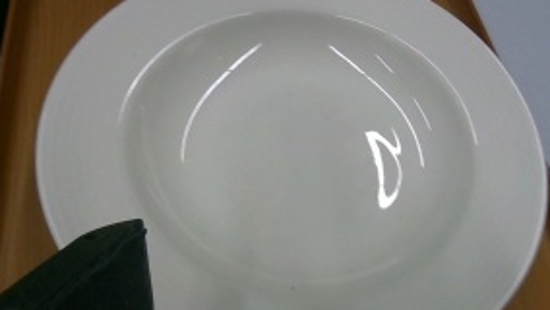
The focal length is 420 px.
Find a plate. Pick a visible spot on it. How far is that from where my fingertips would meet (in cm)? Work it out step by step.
Where the fingertips would meet: at (350, 231), depth ≈ 11.2 cm
Plate: at (287, 117), depth ≈ 21.9 cm
Forward = object depth − fingertip depth = 21.9 − 11.2 = 10.7 cm
Right of the fingertips ≈ -2.4 cm
Down from the fingertips ≈ -5.3 cm
Distance = √(forward² + right² + down²) = √(10.7² + (-2.4)² + (-5.3)²) = 12.2 cm
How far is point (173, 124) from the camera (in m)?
0.195
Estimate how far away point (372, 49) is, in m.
0.220
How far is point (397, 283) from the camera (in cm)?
16.5
